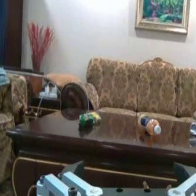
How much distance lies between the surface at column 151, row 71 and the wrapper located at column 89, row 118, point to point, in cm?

174

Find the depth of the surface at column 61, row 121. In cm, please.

111

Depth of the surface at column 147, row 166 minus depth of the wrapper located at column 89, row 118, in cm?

-26

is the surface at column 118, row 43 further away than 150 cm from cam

yes

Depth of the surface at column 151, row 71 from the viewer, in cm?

257

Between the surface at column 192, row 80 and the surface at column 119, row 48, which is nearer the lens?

surface at column 192, row 80

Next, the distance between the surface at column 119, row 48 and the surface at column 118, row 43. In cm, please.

6

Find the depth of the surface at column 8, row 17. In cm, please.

284

